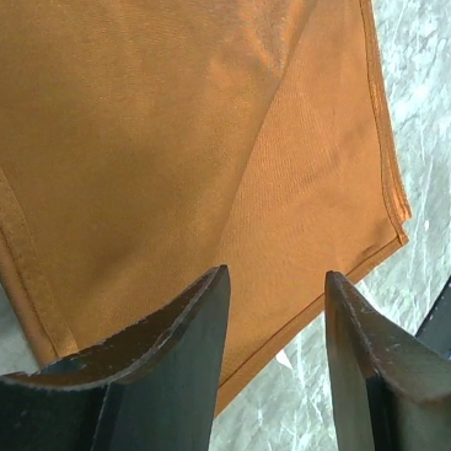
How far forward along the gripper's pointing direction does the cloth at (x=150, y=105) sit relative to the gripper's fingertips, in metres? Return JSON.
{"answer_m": 0.08}
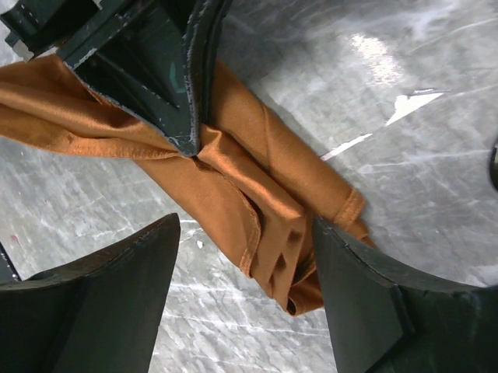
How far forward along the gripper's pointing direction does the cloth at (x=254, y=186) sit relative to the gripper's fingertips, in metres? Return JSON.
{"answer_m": 0.02}
